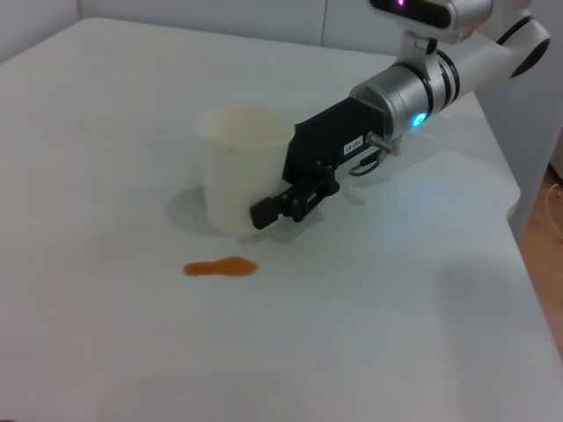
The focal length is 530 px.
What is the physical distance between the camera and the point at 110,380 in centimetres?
28.8

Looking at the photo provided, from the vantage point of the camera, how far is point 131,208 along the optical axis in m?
0.423

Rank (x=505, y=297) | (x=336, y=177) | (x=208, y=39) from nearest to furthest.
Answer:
(x=505, y=297) < (x=336, y=177) < (x=208, y=39)

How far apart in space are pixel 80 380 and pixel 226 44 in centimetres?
62.0

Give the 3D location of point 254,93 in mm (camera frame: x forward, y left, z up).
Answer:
(653, 25, 146)

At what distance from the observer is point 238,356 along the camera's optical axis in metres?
0.310

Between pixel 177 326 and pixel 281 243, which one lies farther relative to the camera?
pixel 281 243

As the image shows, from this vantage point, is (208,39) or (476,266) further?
(208,39)

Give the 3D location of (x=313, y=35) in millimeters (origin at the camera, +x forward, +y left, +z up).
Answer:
(818, -58, 271)

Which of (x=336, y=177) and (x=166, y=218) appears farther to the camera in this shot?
(x=336, y=177)

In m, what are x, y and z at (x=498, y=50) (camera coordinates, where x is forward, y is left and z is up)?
(0.469, -0.193, 0.141)

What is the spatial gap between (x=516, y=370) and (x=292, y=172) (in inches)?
7.81

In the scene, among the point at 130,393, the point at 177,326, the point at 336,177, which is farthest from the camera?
the point at 336,177

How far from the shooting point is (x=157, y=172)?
47.4cm

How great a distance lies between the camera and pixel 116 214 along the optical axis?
0.414 meters

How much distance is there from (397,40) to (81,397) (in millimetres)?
698

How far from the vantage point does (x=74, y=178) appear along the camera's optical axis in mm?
452

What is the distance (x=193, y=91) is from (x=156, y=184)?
8.49 inches

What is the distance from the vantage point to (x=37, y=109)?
553 millimetres

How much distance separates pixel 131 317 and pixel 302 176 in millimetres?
159

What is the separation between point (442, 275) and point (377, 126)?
0.422ft

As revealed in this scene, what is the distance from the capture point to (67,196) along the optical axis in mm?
428

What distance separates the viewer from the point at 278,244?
0.402 metres
